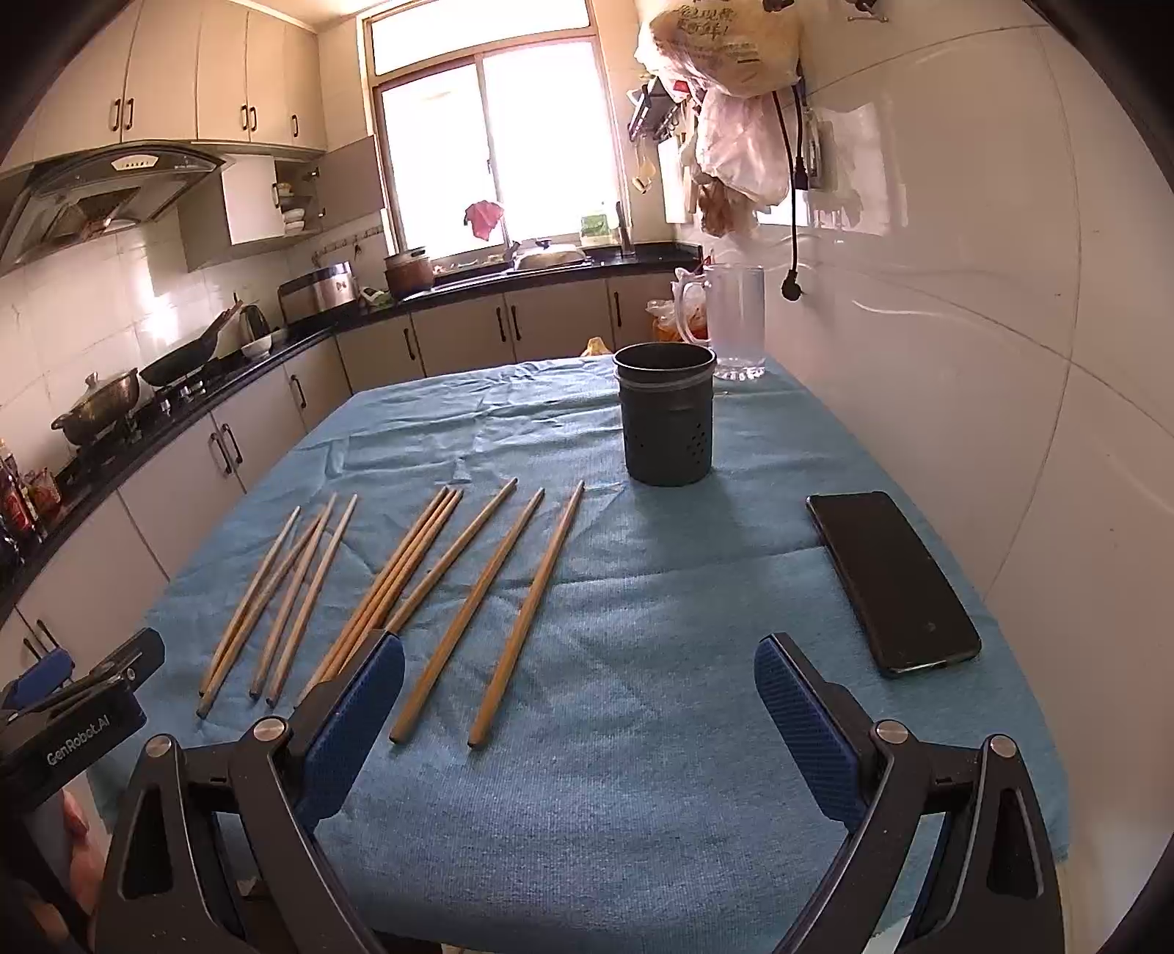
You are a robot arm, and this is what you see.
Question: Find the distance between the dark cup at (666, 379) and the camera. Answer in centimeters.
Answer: It's 30.6 centimeters away.

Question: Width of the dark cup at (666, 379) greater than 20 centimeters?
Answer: No

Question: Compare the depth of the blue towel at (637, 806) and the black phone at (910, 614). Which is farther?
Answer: the black phone

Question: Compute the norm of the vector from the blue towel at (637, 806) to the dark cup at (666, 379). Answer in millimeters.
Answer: It's about 265 millimeters.

